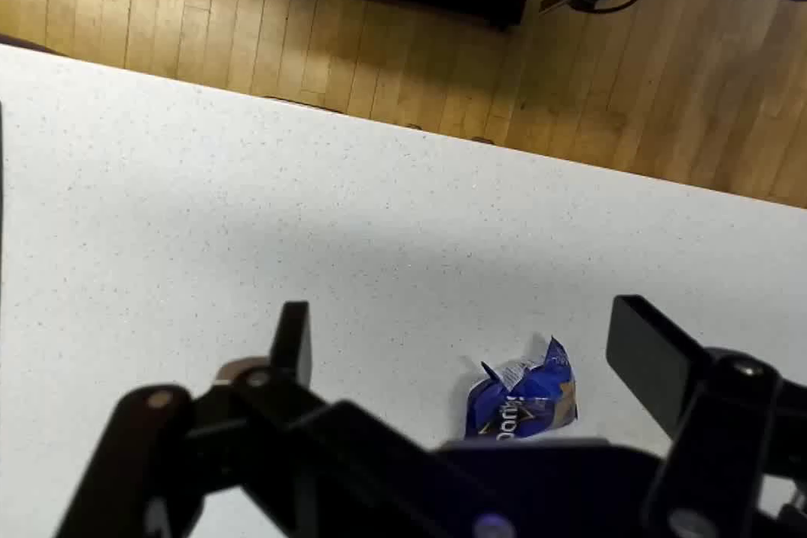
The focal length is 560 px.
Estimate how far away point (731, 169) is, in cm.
149.2
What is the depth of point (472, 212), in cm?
55.8
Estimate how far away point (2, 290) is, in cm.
53.8
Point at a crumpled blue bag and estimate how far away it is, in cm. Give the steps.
Position in the image: (524, 401)
Edge pixels: (467, 410), (573, 376)
Span in the image = sqrt((573 - 467)^2 + (410 - 376)^2) = 111 px
Real span ≈ 10.8 cm
Distance from the camera = focal length * real span / span in the image = 560 * 10.8 / 111 = 54.5 cm
